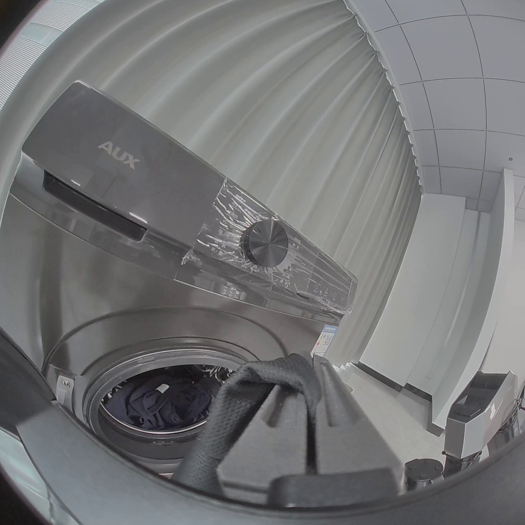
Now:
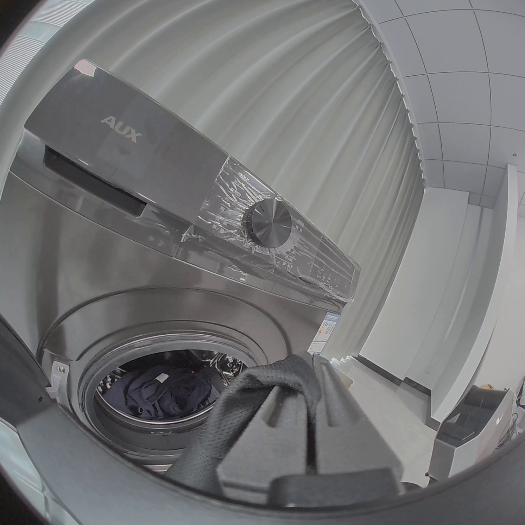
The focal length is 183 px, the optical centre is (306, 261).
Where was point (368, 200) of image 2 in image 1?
[366, 208]
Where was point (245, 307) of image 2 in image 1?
[244, 323]
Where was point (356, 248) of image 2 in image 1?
[354, 256]
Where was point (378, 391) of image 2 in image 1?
[379, 398]
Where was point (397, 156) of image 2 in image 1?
[394, 163]
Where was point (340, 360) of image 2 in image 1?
[340, 368]
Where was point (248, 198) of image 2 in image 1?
[245, 220]
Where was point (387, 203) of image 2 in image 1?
[385, 211]
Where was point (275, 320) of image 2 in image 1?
[274, 334]
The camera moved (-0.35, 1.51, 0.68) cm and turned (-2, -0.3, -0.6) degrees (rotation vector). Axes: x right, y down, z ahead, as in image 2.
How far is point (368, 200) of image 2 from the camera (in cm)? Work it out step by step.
Match in image 1: (366, 208)
Lens distortion: small
Without the rotation = (366, 208) rotated by (2, 0.3, 0.6) degrees = (368, 202)
Disparity in y = 202 − 200 = 2 px, too small to triangulate
Depth ≈ 137.1 cm
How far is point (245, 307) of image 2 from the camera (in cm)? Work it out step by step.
Match in image 1: (244, 323)
Lens distortion: small
Without the rotation = (244, 323) rotated by (2, 0.3, 0.6) degrees = (245, 315)
Disparity in y = 315 − 307 = 8 px, too small to triangulate
Depth ≈ 24.6 cm
